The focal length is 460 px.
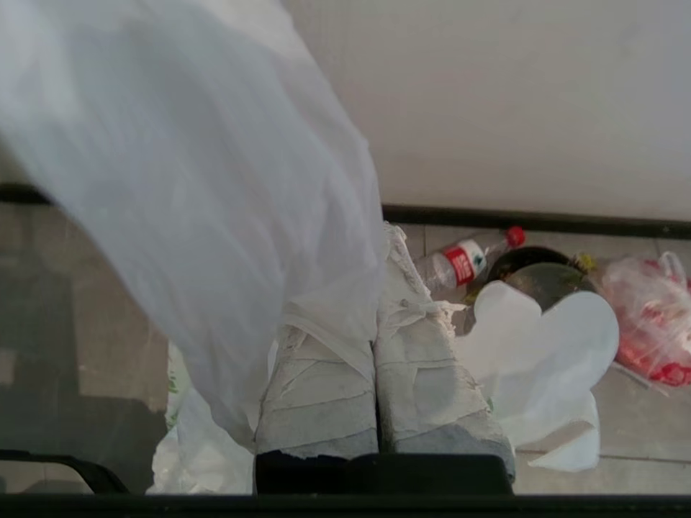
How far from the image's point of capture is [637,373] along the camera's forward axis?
2.309ft

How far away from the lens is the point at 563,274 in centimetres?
69.5

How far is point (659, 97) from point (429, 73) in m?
0.273

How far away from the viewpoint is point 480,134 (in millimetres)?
623

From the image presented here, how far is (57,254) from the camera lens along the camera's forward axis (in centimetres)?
74.0

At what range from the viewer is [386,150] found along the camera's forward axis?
65.5 centimetres

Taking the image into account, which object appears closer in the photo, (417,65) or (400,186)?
(417,65)

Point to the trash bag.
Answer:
[199, 180]

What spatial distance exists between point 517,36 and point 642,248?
20.15 inches

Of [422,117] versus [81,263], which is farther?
[81,263]

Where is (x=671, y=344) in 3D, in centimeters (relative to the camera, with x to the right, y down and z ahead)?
(45.5, 12.0, 67.8)

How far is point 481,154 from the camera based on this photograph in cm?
66.0

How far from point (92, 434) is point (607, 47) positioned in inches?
31.09

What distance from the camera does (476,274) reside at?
0.723 meters

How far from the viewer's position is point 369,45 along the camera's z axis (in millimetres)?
497

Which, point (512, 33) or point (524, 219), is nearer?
point (512, 33)

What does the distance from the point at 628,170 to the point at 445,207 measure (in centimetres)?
26.0

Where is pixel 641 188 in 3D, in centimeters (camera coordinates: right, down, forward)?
(44.5, -10.6, 73.0)
